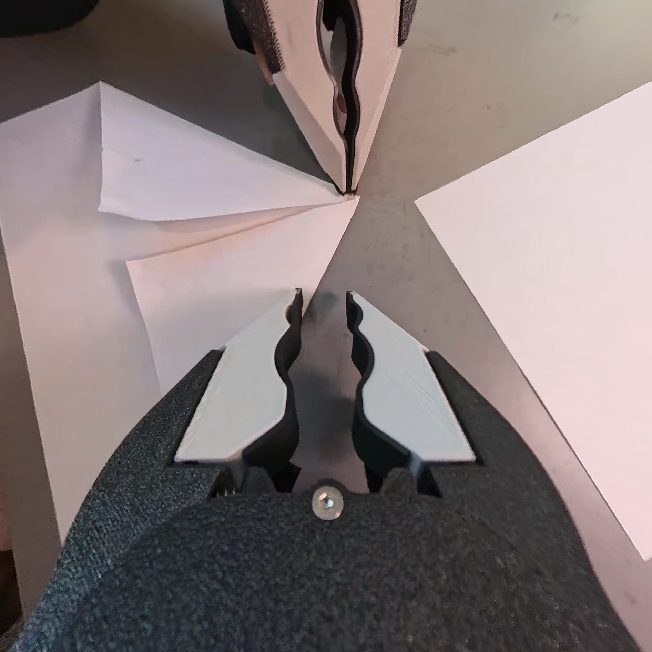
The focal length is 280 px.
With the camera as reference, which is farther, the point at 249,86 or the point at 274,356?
the point at 249,86

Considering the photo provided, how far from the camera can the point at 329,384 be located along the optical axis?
0.15 metres

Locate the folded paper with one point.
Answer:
(211,165)

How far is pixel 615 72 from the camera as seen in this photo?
0.587ft

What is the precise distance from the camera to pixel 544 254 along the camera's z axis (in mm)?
162

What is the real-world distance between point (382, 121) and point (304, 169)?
0.199 ft

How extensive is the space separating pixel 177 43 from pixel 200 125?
7.0 centimetres

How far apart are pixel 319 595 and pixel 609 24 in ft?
1.12

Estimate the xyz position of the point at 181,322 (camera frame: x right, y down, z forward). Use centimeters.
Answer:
(-8.4, -0.2, 16.3)

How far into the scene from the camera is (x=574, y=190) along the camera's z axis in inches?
6.58

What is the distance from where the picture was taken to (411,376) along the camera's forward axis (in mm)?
86

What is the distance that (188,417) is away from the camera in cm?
7.2

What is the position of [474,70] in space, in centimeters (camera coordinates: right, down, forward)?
(9.9, -16.9, 18.3)

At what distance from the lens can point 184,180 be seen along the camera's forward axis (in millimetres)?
177

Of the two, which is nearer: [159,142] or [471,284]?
[471,284]

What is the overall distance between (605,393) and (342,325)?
14.5 centimetres

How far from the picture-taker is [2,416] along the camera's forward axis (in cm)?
15.7

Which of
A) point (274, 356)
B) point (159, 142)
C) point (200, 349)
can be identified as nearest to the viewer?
point (274, 356)
